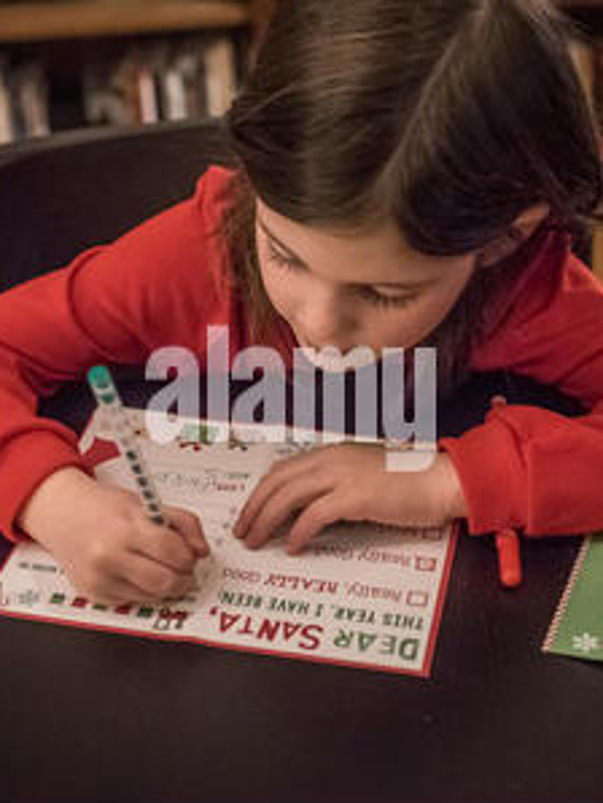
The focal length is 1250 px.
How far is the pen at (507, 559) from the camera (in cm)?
82.8
